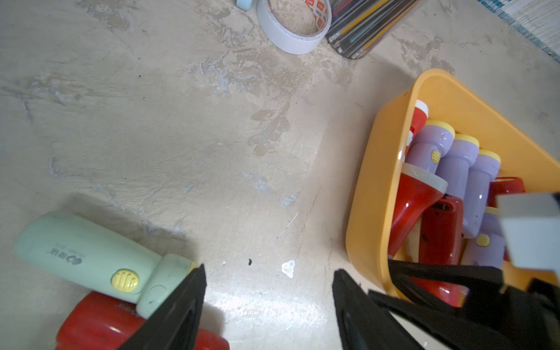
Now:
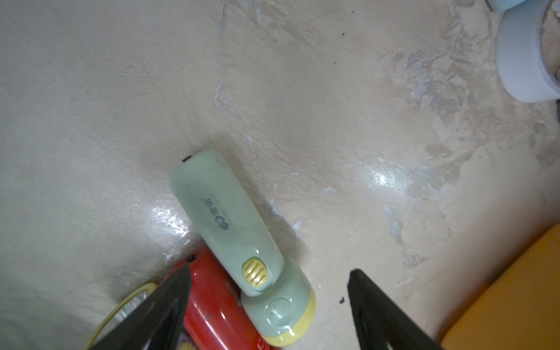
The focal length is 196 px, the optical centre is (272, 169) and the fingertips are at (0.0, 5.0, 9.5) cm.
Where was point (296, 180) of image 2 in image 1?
[158, 195]
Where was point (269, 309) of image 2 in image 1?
[147, 300]
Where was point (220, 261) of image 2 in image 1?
[97, 291]
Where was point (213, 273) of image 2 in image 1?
[102, 304]
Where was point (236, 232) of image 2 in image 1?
[92, 260]
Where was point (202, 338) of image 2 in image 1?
out of view
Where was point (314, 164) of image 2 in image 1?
[166, 175]
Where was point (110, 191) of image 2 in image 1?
out of view
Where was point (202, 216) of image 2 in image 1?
[56, 264]
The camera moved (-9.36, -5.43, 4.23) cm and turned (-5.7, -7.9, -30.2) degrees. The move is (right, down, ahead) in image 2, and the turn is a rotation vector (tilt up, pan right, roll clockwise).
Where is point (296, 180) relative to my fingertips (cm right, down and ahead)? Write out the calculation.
Same point in image 1: (158, 195)
Lens distortion: small
With the camera's turn undone = (158, 195) rotated by (5.7, 7.9, 30.2) degrees = (197, 125)
Parallax in x = 197 - 296 = -99 px
Pixels from centre = 197 - 272 = -75 px
Depth = (focal length * move right - pixels from centre * move ahead) / parallax = (196 * (-9.36) - (-75) * 4.23) / (-99) = (-1834.56 - (-317.25)) / (-99) = -1517.31 / (-99) = 15.3 cm
Right of the camera = (x - centre x) * depth / focal length = (296 - 272) * 15.3 / 196 = 1.9 cm
Down from the camera = (y - centre y) * depth / focal length = (180 - 169) * 15.3 / 196 = 0.9 cm
Offset = (right, down, depth) - fingertips = (1.9, 0.9, 15.3) - (0.0, 5.0, 9.5) = (1.9, -4.1, 5.8) cm
Is that point where the fingertips would close? no
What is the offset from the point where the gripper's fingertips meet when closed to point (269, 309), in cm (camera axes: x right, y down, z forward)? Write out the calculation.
Same point in image 1: (147, 300)
Lens distortion: small
With the camera's turn undone = (147, 300) rotated by (5.7, 7.9, 30.2) degrees = (148, 202)
Parallax in x = 148 - 269 = -121 px
Pixels from centre = 148 - 272 = -124 px
Depth = (focal length * move right - pixels from centre * move ahead) / parallax = (196 * (-9.36) - (-124) * 4.23) / (-121) = (-1834.56 - (-524.52)) / (-121) = -1310.04 / (-121) = 10.8 cm
Right of the camera ~ -0.1 cm
Down from the camera ~ 7.2 cm
Offset = (right, down, depth) - fingertips = (-0.1, 7.2, 10.8) - (0.0, 5.0, 9.5) = (-0.1, 2.2, 1.3) cm
Is that point where the fingertips would close? no
